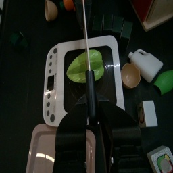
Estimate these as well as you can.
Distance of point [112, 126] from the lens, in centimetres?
8 cm or so.

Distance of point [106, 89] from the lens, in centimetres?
21 cm or so.

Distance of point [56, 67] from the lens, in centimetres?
25 cm or so.

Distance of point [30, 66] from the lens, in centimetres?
29 cm or so.

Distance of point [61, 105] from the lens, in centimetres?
22 cm or so.

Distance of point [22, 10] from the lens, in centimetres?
35 cm or so.

